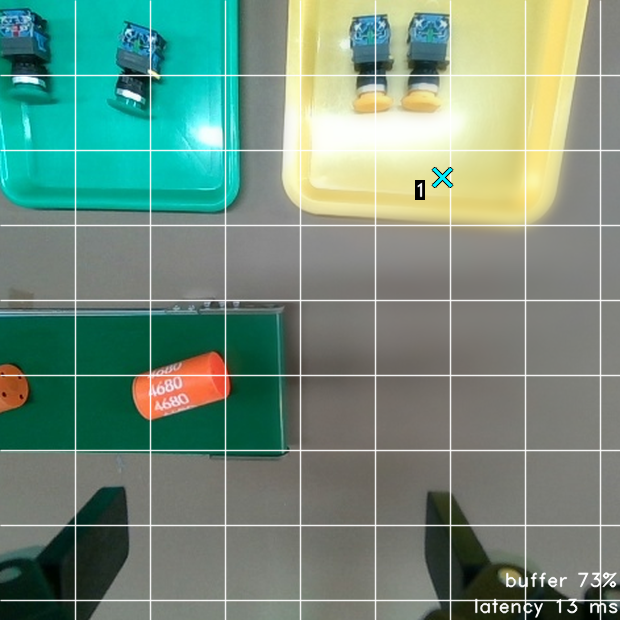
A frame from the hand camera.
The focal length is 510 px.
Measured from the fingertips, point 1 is 43.2 centimetres away.
